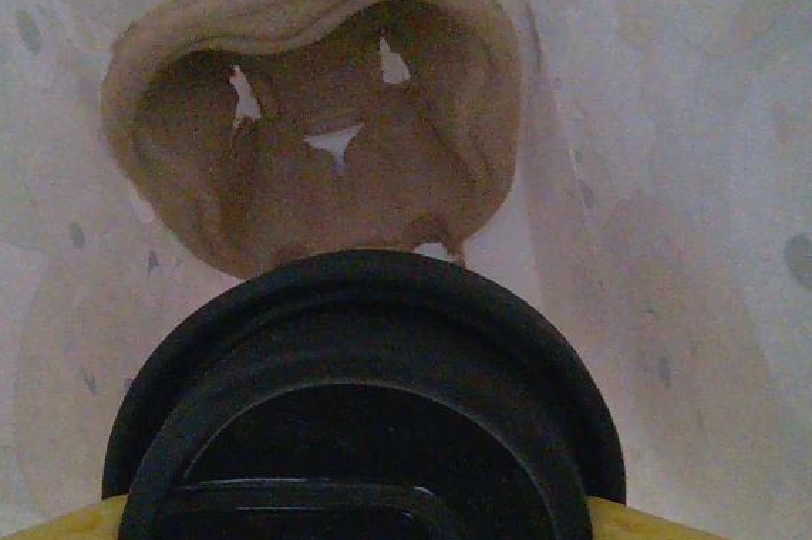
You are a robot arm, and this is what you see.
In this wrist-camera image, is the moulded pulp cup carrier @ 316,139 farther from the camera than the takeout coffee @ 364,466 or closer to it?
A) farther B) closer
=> A
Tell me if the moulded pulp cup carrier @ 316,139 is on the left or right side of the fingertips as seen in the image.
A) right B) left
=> B
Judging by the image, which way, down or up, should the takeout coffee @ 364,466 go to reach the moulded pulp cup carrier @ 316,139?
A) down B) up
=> B
